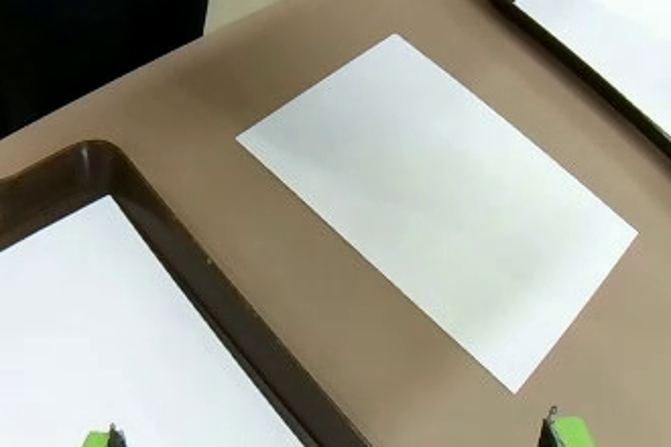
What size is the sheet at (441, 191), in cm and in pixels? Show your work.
Physical size ≈ 29.5 cm
Edges: (321, 81), (576, 314)
Size in the image = √((576 - 321)² + (314 - 81)²) = 345 px
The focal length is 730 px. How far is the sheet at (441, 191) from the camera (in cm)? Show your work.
Depth = focal length · physical size / size in the image = 730 · 29.5 / 345 = 62.4 cm
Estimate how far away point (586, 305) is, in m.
0.564
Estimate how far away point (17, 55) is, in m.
0.764
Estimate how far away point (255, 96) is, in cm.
61.8
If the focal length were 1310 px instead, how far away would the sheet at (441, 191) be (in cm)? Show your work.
Depth = focal length · physical size / size in the image = 1310 · 29.5 / 345 = 112.0 cm
